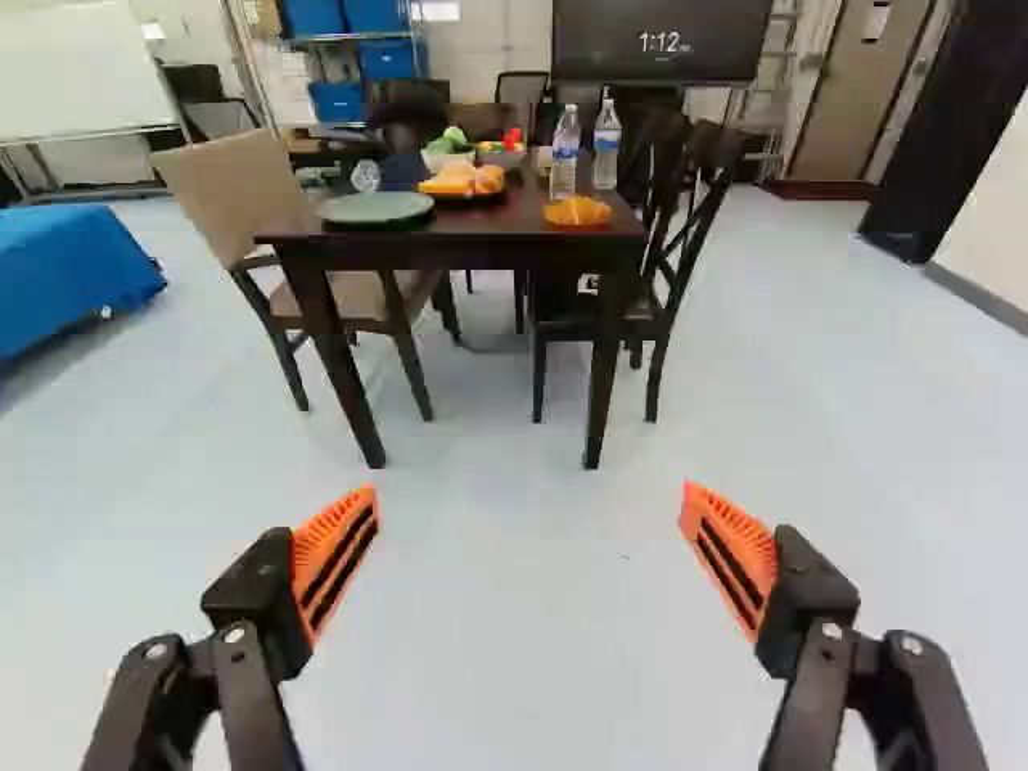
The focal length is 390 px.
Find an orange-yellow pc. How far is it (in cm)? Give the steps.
Pixel: (577, 208)
Opposite edges: (543, 211), (611, 211)
Span in pixels = 611 - 543 = 68 px
True span ≈ 13.7 cm
Distance = focal length * true span / span in pixels = 390 * 13.7 / 68 = 78.6 cm
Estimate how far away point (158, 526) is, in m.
1.058
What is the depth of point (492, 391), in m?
1.481
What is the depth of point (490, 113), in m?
1.700
